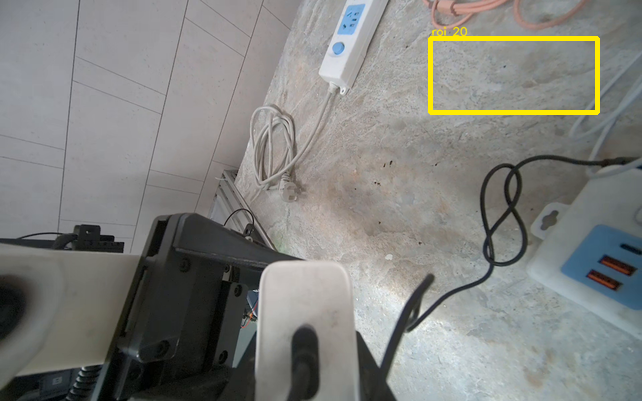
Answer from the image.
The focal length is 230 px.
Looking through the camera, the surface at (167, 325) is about 5 inches away.
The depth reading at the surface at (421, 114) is 10 inches.
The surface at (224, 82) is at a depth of 20 inches.
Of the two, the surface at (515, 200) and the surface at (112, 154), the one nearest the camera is the surface at (515, 200).
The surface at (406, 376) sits 9 inches from the camera.
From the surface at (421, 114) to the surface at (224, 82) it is 17 inches.
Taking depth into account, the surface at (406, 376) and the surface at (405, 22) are 15 inches apart.
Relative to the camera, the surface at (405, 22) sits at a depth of 11 inches.
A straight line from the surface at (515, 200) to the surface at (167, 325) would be 10 inches long.
